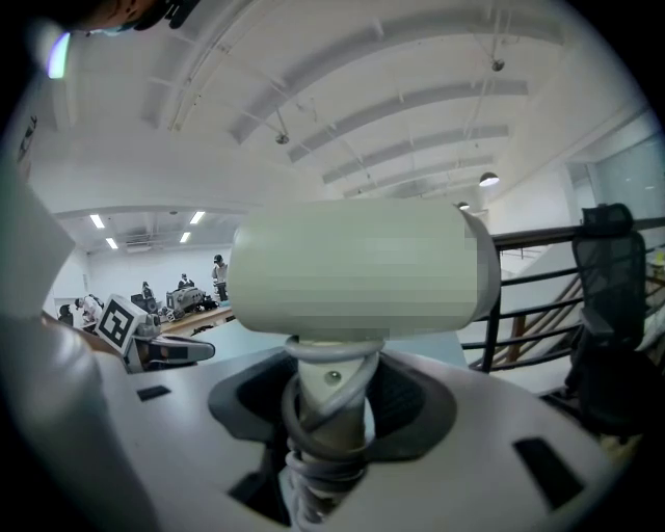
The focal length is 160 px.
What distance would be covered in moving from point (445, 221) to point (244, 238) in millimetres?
90

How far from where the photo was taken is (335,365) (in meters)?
0.069

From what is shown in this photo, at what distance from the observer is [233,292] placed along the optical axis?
64mm

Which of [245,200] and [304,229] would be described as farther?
[245,200]

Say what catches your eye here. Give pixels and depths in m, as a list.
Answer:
- barrel (358, 265): 0.060 m

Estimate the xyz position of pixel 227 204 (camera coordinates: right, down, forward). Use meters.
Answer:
(-1.879, -1.137, 2.338)

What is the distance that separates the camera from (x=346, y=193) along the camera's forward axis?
611.2 centimetres

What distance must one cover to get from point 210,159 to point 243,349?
318.3 centimetres

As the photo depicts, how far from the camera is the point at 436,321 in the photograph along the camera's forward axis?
0.206 ft

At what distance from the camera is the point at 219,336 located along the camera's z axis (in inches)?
27.23

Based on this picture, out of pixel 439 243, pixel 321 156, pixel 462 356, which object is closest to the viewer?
pixel 439 243

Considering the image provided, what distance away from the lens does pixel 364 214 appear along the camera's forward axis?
0.063 meters

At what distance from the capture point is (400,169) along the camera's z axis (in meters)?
4.624

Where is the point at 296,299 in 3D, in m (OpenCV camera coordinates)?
(-0.015, 0.013, 0.062)

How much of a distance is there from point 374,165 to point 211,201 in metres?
4.378

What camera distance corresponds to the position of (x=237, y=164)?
8.009ft

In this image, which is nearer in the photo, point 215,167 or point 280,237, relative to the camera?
point 280,237

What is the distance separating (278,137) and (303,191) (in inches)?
92.16
